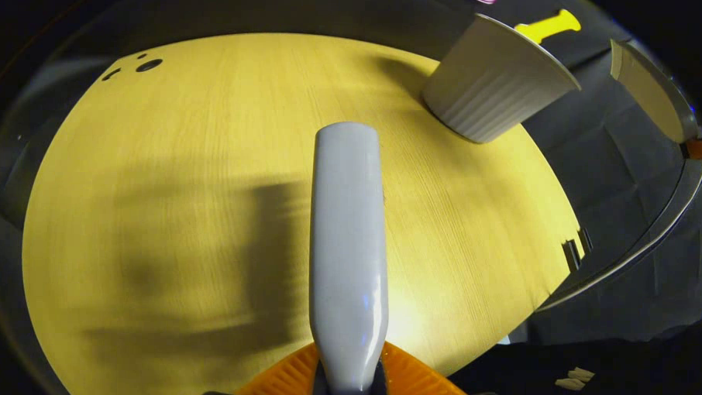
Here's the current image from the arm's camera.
Prompt: The spot at 173,326 or the spot at 358,104: which one is nearer the camera?
Response: The spot at 173,326

Prompt: When you look at this photo, can you tell me which of the two, the spot at 473,218 or the spot at 400,102, is positioned farther away from the camera that took it?
Response: The spot at 400,102

Prompt: depth of the spot at 350,85
(Unit: cm)
Response: 37.1cm

